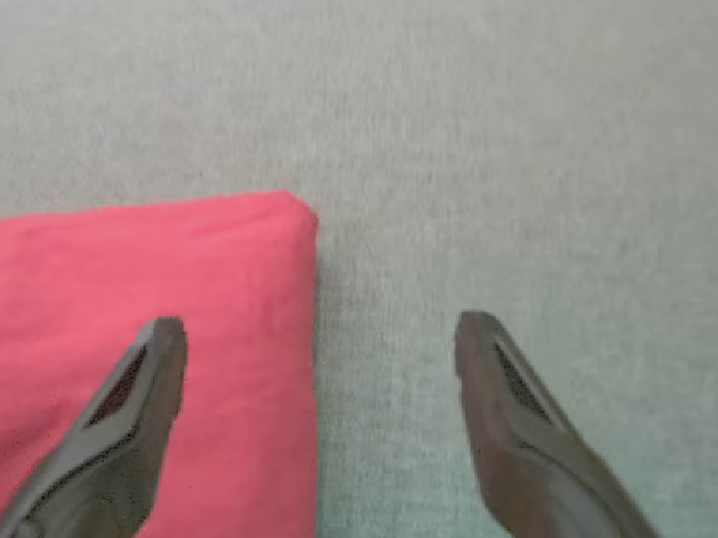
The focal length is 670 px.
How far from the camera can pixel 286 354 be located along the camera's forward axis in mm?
161

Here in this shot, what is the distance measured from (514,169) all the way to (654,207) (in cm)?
4.4

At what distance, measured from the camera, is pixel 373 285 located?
7.79 inches

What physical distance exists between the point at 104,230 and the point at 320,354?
6.8 cm

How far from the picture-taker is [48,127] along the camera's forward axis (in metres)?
0.257

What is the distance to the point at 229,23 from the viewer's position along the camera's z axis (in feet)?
1.007

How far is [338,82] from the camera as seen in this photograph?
0.870ft

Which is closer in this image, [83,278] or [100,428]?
[100,428]

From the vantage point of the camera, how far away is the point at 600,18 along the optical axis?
0.956 ft

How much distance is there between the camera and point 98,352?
150 mm

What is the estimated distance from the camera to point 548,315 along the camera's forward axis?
189 mm

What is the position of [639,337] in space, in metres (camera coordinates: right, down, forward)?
(0.073, 0.018, 0.184)

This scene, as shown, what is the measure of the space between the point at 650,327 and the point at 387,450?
77mm

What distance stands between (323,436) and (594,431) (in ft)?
0.213

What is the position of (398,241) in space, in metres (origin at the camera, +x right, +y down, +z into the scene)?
(0.012, -0.008, 0.208)

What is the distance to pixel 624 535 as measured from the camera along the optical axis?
72 millimetres

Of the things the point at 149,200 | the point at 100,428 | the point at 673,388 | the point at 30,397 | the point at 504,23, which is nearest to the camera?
the point at 100,428

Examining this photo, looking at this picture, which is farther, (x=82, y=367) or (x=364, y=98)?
(x=364, y=98)

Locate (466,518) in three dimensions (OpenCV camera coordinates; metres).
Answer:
(0.024, 0.056, 0.160)

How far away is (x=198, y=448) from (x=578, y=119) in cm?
17.5

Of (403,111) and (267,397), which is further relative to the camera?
(403,111)

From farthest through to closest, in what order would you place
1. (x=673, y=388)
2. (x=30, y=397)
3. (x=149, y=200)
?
1. (x=149, y=200)
2. (x=673, y=388)
3. (x=30, y=397)

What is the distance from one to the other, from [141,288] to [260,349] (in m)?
0.035
